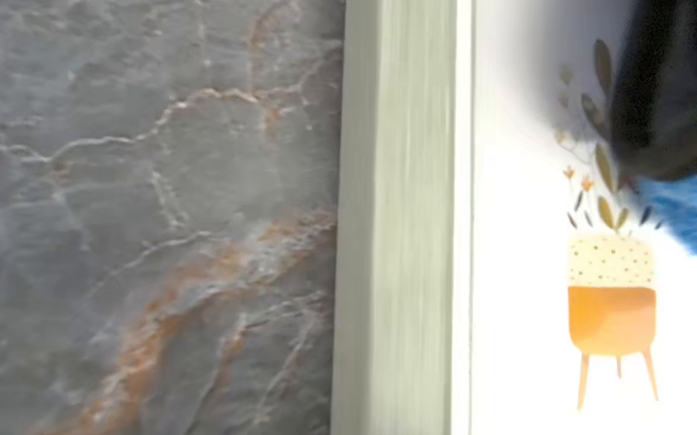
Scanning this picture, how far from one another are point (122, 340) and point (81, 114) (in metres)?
0.038

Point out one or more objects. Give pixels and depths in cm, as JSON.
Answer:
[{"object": "printed orange pot", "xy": [613, 326], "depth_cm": 12.3}]

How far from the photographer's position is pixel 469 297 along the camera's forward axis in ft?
0.350

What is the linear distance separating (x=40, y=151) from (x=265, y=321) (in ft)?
0.156

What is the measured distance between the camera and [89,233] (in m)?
0.090

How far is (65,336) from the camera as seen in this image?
87 mm

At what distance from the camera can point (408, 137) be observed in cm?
9.6

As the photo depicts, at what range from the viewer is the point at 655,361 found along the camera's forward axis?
127 mm

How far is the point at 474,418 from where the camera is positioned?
0.106 m

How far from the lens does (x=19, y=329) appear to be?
0.085 m

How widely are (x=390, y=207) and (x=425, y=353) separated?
0.086ft

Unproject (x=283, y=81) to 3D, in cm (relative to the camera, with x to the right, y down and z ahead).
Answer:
(-1.3, -2.6, 10.4)

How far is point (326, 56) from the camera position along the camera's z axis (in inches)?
4.24

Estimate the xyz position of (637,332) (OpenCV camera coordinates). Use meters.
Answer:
(0.076, 0.028, 0.126)

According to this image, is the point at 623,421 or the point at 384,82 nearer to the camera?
the point at 384,82

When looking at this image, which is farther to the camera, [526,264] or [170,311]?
[526,264]

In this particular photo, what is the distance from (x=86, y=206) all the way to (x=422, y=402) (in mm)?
68
